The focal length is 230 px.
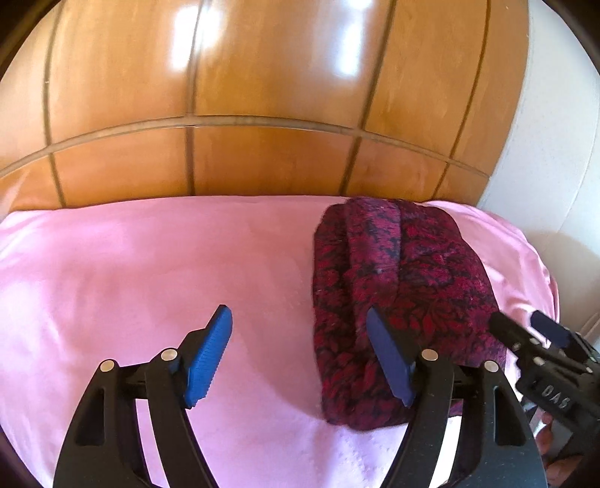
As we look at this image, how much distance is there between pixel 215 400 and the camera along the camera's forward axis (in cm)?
16.1

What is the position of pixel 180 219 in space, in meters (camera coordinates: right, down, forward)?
(-0.198, -0.050, 0.348)

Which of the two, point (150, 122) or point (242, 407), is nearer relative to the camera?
point (242, 407)

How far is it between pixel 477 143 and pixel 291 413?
971mm

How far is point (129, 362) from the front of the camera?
16.1 centimetres

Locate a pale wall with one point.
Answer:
(554,149)

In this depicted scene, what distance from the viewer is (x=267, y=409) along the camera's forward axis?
16.5cm

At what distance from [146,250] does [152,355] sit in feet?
0.535

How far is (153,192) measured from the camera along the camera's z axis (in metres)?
0.435

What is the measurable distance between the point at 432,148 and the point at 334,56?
1.361 feet

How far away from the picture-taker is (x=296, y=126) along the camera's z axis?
44.8 centimetres

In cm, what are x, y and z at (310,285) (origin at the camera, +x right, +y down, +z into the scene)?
(1.3, 4.6, 29.1)

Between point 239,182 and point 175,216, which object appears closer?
point 175,216

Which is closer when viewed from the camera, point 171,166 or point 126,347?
point 126,347

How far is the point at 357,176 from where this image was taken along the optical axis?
1.920 feet

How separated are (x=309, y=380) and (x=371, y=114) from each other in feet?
1.800

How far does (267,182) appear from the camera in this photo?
20.59 inches

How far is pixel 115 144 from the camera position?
12.84 inches
